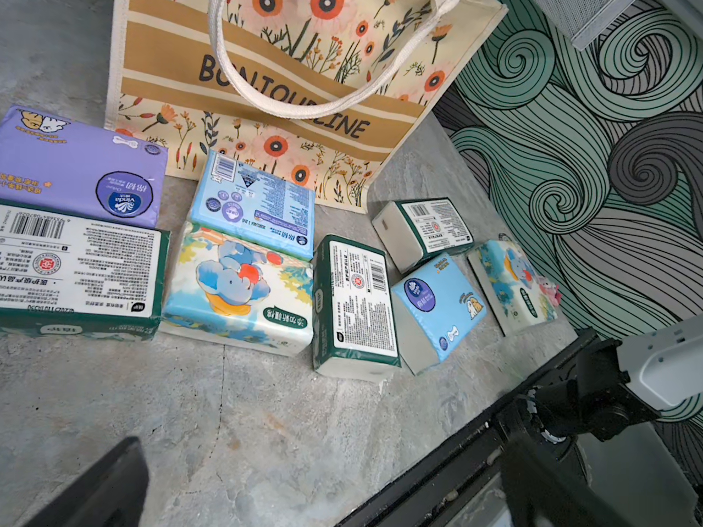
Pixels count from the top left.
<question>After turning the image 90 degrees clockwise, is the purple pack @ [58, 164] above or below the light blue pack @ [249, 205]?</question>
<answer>above</answer>
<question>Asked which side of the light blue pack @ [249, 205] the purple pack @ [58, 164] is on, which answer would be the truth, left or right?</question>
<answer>left</answer>
